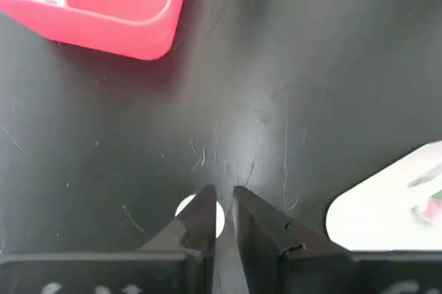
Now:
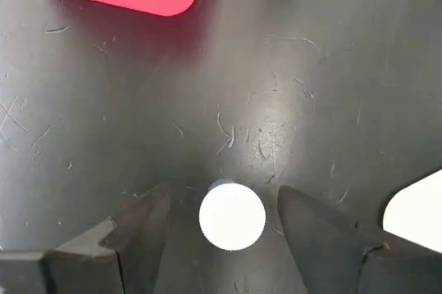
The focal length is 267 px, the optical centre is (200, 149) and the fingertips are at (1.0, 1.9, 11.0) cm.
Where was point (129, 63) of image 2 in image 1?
[116, 98]
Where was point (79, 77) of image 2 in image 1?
[73, 110]
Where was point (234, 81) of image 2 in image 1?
[205, 112]
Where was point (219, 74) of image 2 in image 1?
[192, 107]
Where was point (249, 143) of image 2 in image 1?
[218, 161]
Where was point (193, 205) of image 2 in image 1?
[171, 214]
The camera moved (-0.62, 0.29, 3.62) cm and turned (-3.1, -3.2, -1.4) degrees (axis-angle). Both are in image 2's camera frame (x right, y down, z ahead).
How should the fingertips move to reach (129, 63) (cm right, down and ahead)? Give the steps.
In image 1: (116, 98)
Lens distortion: small
Without the rotation = (116, 98) rotated by (3.1, 3.2, 1.4) degrees = (133, 82)
Parallax in y = 82 - 63 = 19 px
Pixels from centre = 82 - 149 = -67 px
Depth = (focal length * move down - pixels from centre * move ahead) / parallax = (267 * 0.29 - (-67) * 3.62) / 19 = (77.43 - (-242.54)) / 19 = 319.97 / 19 = 16.8 cm
Right of the camera = (x - centre x) * depth / focal length = (129 - 200) * 16.8 / 267 = -4.5 cm
Down from the camera = (y - centre y) * depth / focal length = (63 - 149) * 16.8 / 267 = -5.4 cm
From the fingertips = (right, down, depth) - fingertips = (-4.5, -5.4, 16.8) - (1.0, 1.9, 11.0) = (-5.5, -7.3, 5.8) cm
Between the fingers? no
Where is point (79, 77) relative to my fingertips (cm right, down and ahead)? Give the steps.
In image 1: (73, 110)
Lens distortion: small, but there's too little parallax to triangulate reliably
Depth by eye ~ 17.3 cm
Right of the camera ~ -8.0 cm
Down from the camera ~ -4.8 cm
From the fingertips = (right, down, depth) - fingertips = (-8.0, -4.8, 17.3) - (1.0, 1.9, 11.0) = (-9.0, -6.7, 6.3) cm
Between the fingers? no
